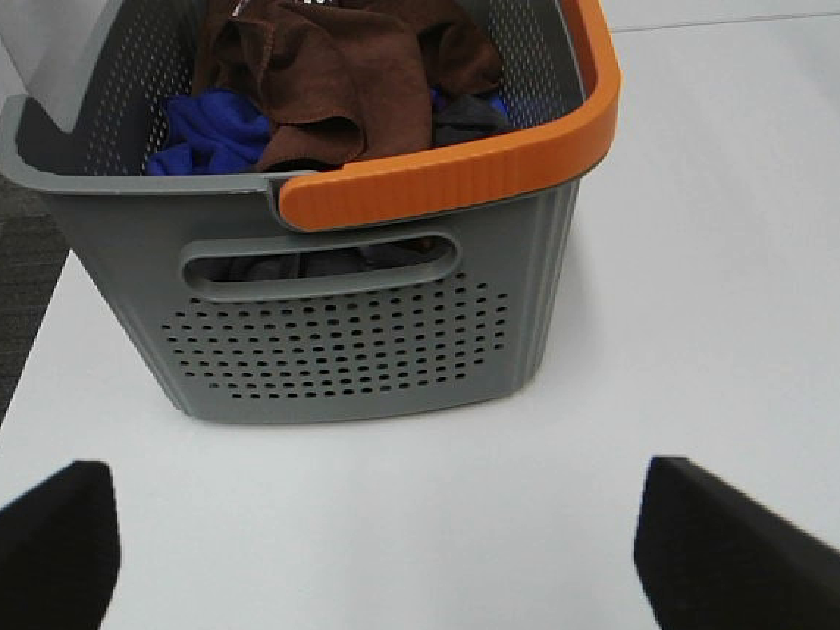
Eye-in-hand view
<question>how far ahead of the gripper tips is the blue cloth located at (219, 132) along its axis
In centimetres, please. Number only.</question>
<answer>39.0</answer>
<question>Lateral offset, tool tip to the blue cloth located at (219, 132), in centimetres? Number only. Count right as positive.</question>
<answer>-9.8</answer>
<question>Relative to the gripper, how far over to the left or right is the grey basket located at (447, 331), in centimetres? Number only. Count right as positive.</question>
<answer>3.8</answer>
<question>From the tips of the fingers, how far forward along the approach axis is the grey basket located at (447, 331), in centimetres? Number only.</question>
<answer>23.3</answer>
